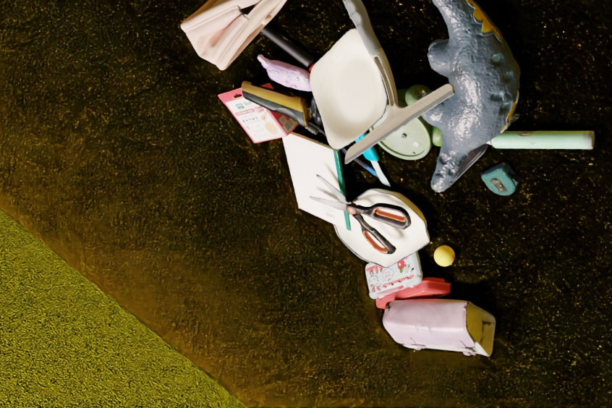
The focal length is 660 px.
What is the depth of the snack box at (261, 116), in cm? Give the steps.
Edge pixels: (218, 95), (285, 136)
Real size across the line of sight ≈ 15.5 cm
Size in pixels = √((285 - 218)² + (136 - 95)²) = 79 px
Depth = focal length · real size / size in pixels = 660 · 15.5 / 79 = 129.5 cm
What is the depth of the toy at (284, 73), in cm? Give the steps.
Edge pixels: (257, 59), (309, 77)
Real size across the line of sight ≈ 9.7 cm
Size in pixels = √((309 - 257)² + (77 - 59)²) = 55 px
Depth = focal length · real size / size in pixels = 660 · 9.7 / 55 = 116.4 cm
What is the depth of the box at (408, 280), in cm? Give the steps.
Edge pixels: (369, 296), (444, 280)
Real size across the line of sight ≈ 16.7 cm
Size in pixels = √((444 - 369)² + (296 - 280)²) = 77 px
Depth = focal length · real size / size in pixels = 660 · 16.7 / 77 = 143.1 cm
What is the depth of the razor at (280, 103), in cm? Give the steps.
Edge pixels: (242, 83), (311, 117)
Real size across the line of sight ≈ 14.1 cm
Size in pixels = √((311 - 242)² + (117 - 83)²) = 77 px
Depth = focal length · real size / size in pixels = 660 · 14.1 / 77 = 120.9 cm
